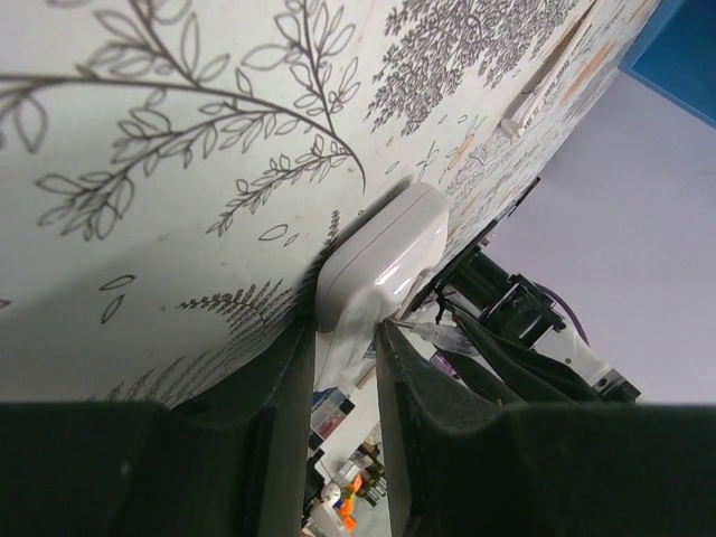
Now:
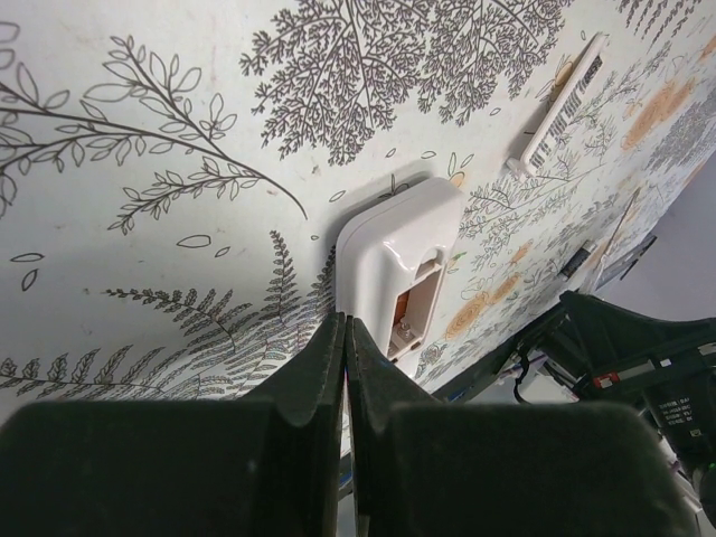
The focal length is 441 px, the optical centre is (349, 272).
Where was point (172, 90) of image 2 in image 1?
[323, 53]
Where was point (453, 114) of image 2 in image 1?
[494, 77]
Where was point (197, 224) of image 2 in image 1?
[283, 213]
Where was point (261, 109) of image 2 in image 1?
[380, 75]
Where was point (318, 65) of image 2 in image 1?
[438, 24]
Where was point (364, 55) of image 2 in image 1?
[471, 13]
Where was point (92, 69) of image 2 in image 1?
[262, 25]
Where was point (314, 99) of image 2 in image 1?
[421, 63]
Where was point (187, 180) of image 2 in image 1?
[293, 164]
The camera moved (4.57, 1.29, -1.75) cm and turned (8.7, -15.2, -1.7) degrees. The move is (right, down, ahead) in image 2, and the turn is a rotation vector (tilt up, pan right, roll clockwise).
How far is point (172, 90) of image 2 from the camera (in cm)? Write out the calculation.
Match in image 1: (323, 53)
Lens distortion: small
With the camera's turn undone = (323, 53) rotated by (-8.7, 15.2, 1.7) degrees = (445, 129)
Disparity in x = 445 - 172 = 273 px
Pixels from centre = 445 - 349 = 96 px
Depth = (focal length * move right - pixels from centre * move ahead) / disparity = (441 * 4.57 - 96 * (-1.75)) / 273 = (2015.37 - (-168)) / 273 = 2183.37 / 273 = 8.0 cm
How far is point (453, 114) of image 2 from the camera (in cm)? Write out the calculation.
Match in image 1: (494, 77)
Lens distortion: small
With the camera's turn undone = (494, 77) rotated by (-8.7, 15.2, 1.7) degrees = (632, 139)
Disparity in x = 632 - 453 = 179 px
Pixels from centre = 632 - 349 = 283 px
Depth = (focal length * move right - pixels from centre * move ahead) / disparity = (441 * 4.57 - 283 * (-1.75)) / 179 = (2015.37 - (-495.25)) / 179 = 2510.62 / 179 = 14.0 cm
